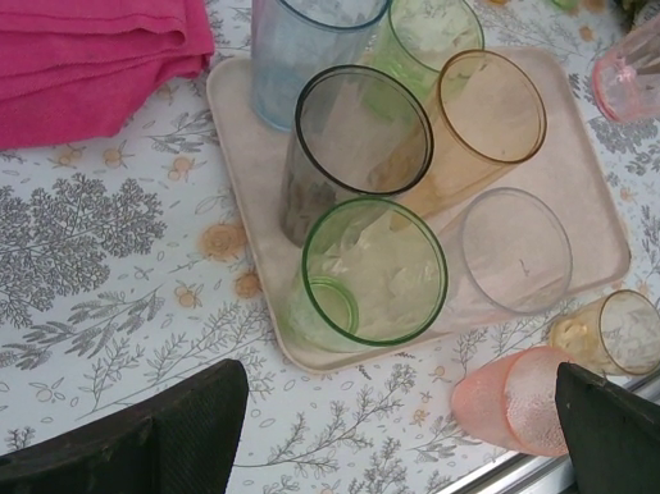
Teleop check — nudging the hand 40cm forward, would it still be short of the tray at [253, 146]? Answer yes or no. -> No
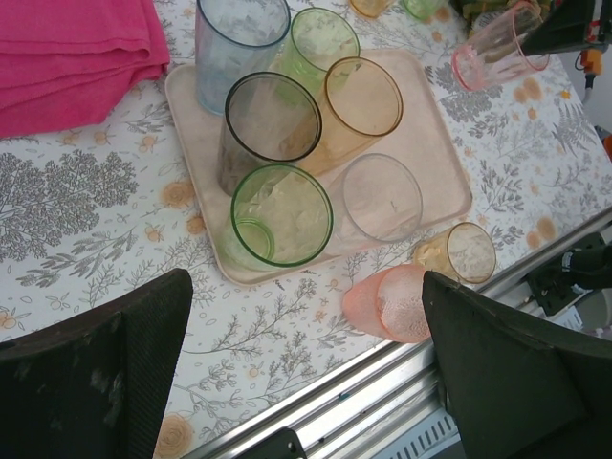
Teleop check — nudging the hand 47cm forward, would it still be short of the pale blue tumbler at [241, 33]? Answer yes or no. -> No
